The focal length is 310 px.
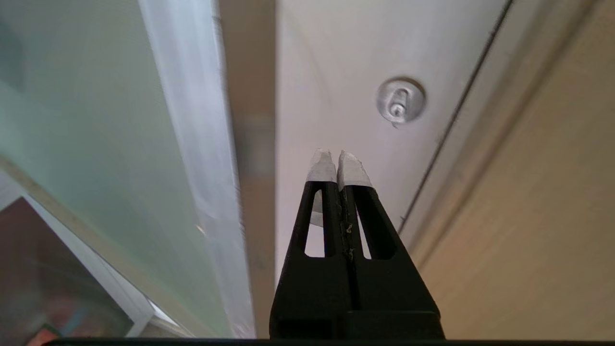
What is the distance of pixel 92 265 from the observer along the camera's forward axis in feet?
2.596

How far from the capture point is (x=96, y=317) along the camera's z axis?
85.8cm

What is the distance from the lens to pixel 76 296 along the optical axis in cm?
77.8

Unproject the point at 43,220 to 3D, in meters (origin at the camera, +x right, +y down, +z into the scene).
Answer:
(-0.550, 0.095, 0.641)

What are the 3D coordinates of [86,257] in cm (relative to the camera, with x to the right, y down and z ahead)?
(-55.1, 20.5, 76.7)

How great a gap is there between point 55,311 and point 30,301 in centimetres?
8.5

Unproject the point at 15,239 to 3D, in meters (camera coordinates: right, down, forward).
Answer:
(-0.569, 0.124, 0.601)

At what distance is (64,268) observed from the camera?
72.2 centimetres

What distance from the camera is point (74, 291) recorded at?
764mm

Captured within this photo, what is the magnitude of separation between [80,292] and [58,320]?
0.227ft

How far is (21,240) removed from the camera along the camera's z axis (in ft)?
2.015

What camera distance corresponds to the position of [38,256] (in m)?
0.654

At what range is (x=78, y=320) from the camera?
802 mm

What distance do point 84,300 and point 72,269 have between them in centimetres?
11.3

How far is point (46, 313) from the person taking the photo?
2.330 ft
